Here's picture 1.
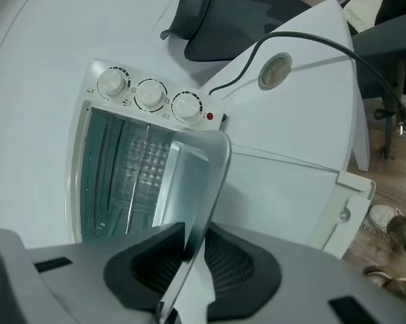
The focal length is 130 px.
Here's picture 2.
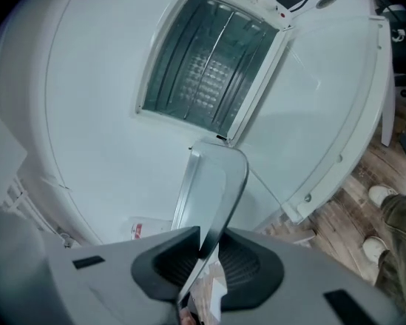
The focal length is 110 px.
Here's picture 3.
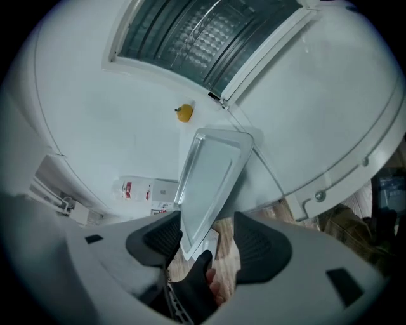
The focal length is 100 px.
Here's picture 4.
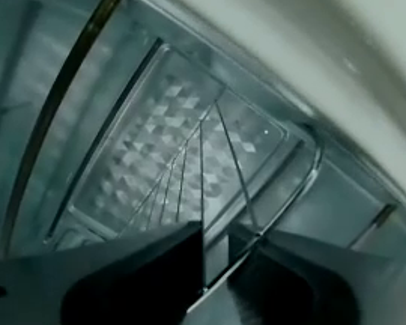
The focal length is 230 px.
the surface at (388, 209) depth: 11.7 centimeters
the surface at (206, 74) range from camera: 25.2 centimeters
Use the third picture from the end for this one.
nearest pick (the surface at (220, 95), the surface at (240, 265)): the surface at (240, 265)
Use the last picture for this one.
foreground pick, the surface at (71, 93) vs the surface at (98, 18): the surface at (98, 18)
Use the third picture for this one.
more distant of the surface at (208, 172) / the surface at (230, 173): the surface at (208, 172)
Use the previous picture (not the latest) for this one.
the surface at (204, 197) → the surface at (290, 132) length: 19.1 centimeters
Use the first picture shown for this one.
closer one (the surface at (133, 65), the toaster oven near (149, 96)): the toaster oven near (149, 96)
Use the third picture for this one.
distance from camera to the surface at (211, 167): 20.8 centimeters
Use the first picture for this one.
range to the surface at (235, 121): 23.1 centimeters
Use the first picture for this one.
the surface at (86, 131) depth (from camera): 16.6 centimeters
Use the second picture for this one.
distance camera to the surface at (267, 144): 17.4 centimeters
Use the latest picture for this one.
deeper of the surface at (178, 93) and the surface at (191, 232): the surface at (178, 93)
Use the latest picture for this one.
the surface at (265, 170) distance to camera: 30.0 centimeters
